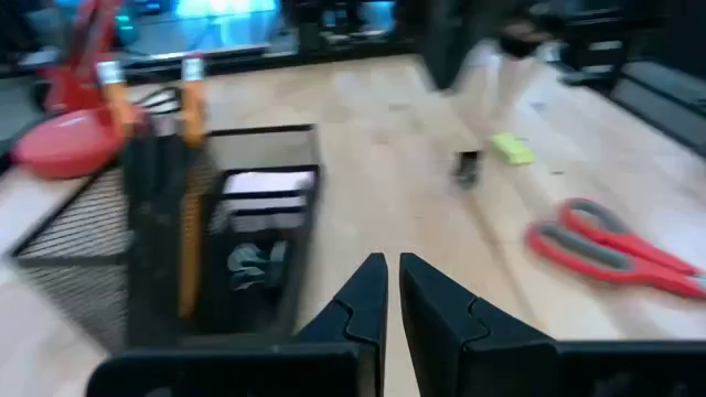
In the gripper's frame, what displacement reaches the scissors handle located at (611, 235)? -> 16.9 centimetres right, 5.1 centimetres down, 12.9 centimetres forward
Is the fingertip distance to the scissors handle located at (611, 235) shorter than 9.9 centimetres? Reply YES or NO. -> NO
